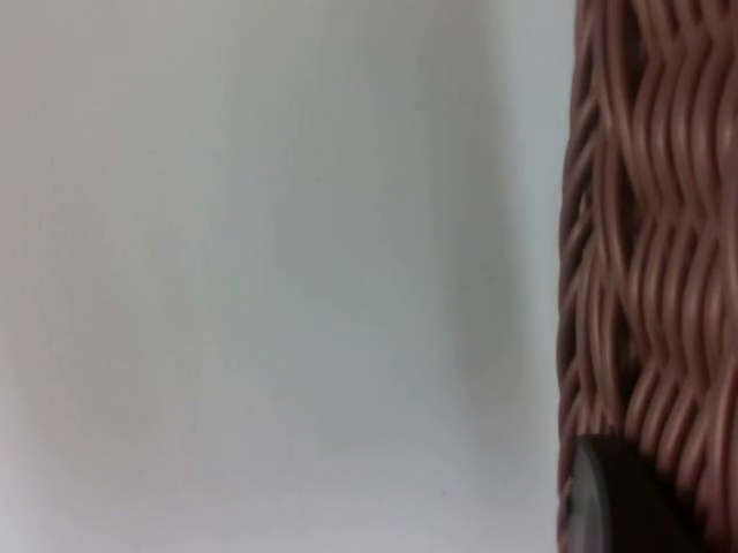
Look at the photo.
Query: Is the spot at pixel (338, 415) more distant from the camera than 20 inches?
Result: No
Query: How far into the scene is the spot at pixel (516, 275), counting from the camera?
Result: Somewhere near 13.2 inches.
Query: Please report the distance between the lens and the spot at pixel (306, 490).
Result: Roughly 11.4 inches from the viewpoint.
